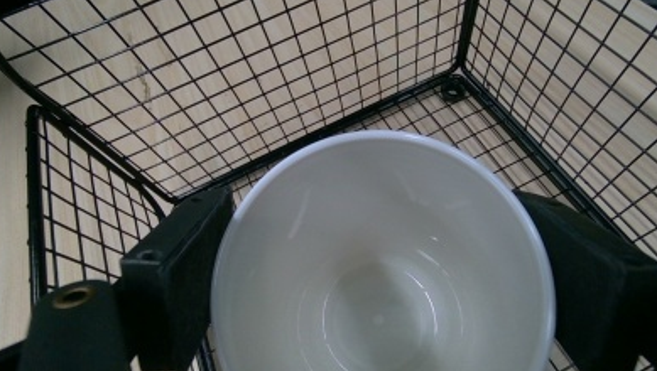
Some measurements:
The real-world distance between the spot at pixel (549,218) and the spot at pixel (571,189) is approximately 14.2 centimetres.
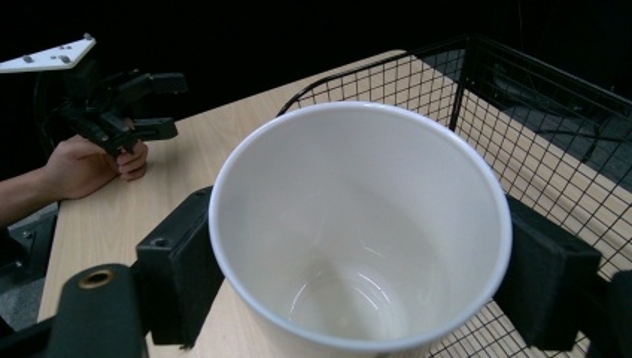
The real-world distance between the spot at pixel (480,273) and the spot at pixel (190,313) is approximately 6.3 centimetres.
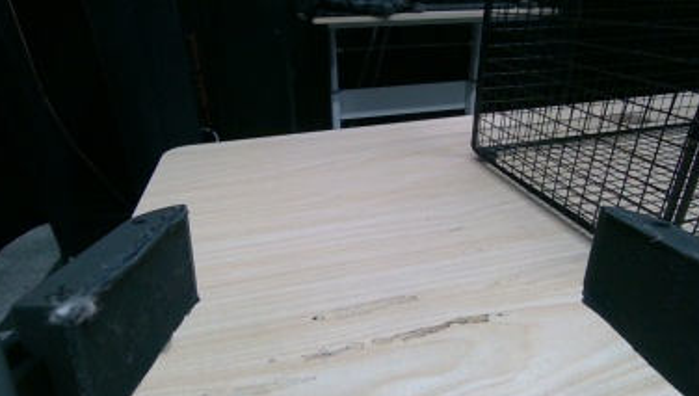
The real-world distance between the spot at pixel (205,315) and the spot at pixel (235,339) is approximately 2.7 centimetres.
